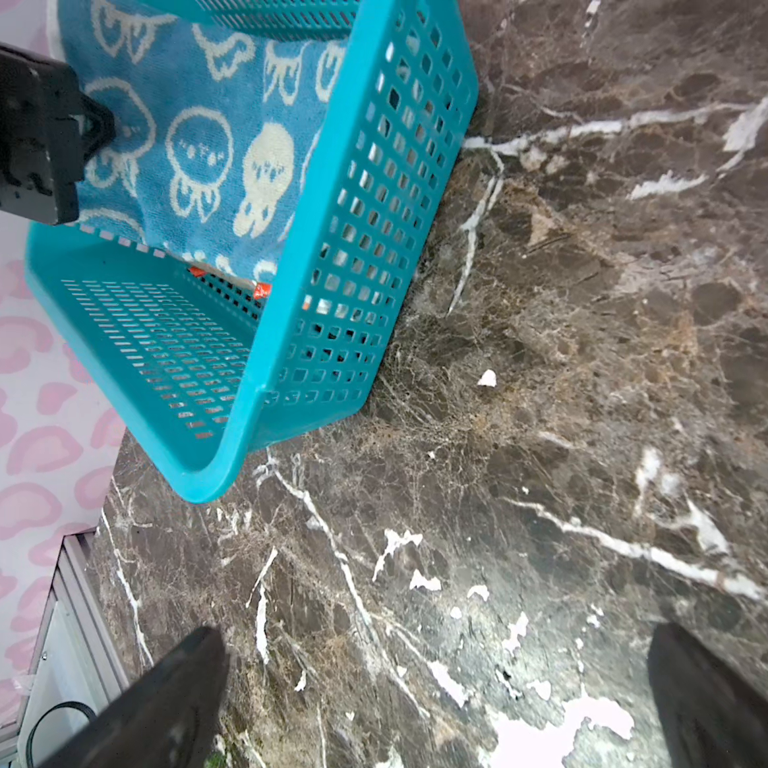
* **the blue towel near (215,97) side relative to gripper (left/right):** left
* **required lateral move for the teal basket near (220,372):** left
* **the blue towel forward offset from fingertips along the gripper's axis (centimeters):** 27.2
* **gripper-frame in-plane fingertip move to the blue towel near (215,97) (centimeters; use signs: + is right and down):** -13.6, -12.0
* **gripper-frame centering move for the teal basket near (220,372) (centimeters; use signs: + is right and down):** -13.4, 2.6
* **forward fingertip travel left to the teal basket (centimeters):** 19.8
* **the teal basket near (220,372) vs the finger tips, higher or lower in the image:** higher
